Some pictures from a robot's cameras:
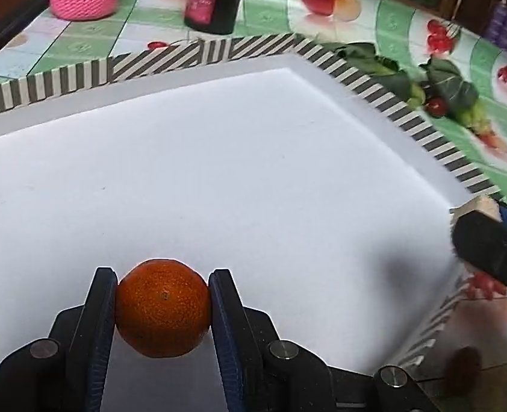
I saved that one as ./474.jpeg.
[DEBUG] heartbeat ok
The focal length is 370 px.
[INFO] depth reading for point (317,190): 22.5 centimeters
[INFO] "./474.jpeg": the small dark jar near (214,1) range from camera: 33.8 centimeters
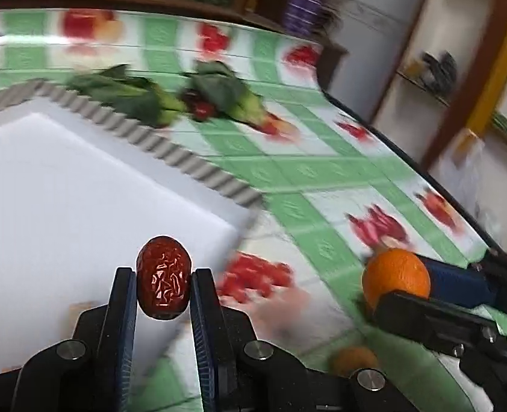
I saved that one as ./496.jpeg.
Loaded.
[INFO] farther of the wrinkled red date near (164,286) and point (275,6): point (275,6)
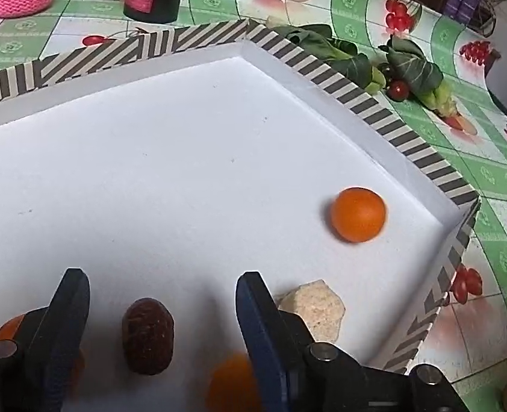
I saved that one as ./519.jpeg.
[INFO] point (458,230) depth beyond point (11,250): 8.2 centimeters
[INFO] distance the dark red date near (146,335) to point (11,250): 7.1 centimeters
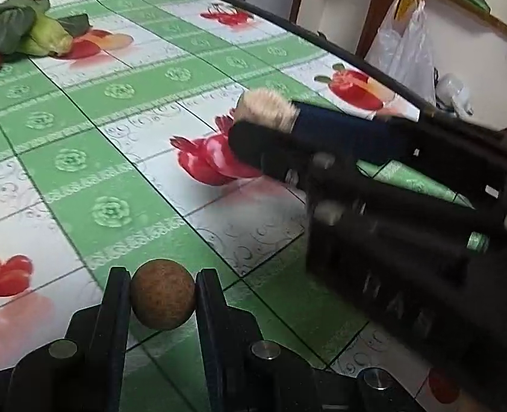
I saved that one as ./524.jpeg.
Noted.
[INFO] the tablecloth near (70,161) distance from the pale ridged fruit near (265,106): 12.8 centimeters
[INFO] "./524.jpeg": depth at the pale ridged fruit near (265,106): 15.1 centimeters
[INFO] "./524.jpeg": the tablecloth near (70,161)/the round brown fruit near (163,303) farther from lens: the tablecloth
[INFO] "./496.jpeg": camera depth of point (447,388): 23.6 centimeters
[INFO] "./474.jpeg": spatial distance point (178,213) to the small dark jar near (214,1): 26.2 centimeters
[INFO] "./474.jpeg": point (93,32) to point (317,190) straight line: 26.5 centimeters
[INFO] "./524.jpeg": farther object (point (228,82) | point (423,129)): point (228,82)
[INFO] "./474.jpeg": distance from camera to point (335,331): 16.4 centimeters
